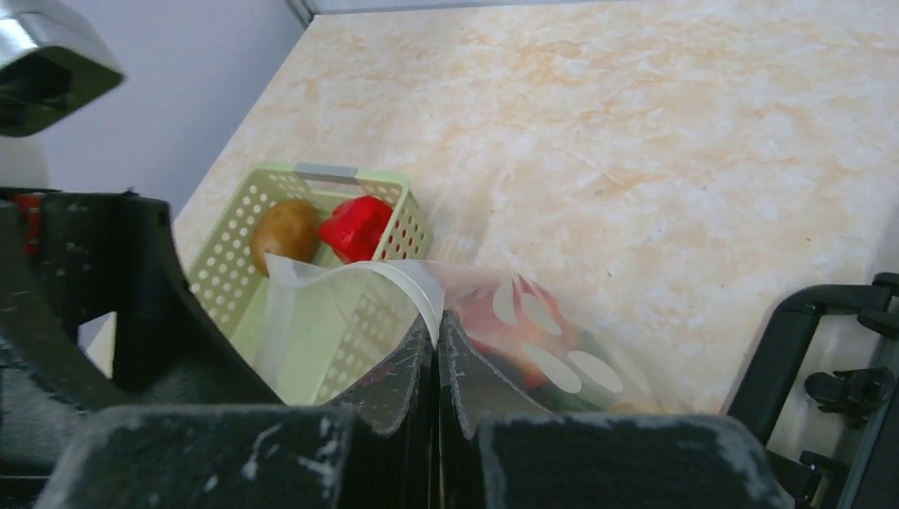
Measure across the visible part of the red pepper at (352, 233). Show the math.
Physical span ≈ 6.4 cm
Endpoints: (335, 253), (382, 201)
Apparent span = √((382 − 335)² + (253 − 201)²) = 70 px
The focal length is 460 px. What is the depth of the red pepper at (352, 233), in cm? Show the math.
Distance from the camera = focal length × physical span ÷ apparent span = 460 × 6.4 ÷ 70 = 42.1 cm
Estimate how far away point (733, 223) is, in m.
0.367
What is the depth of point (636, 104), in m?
0.453
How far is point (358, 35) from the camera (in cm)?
69.1
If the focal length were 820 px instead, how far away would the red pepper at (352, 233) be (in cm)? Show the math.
Distance from the camera = focal length × physical span ÷ apparent span = 820 × 6.4 ÷ 70 = 75.0 cm
